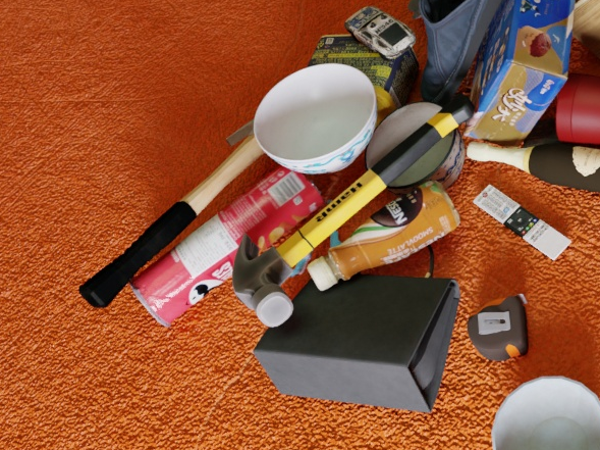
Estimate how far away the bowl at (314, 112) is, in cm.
107.5
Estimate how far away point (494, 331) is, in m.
0.906
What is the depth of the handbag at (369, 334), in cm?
97.7
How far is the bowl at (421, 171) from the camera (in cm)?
106.9
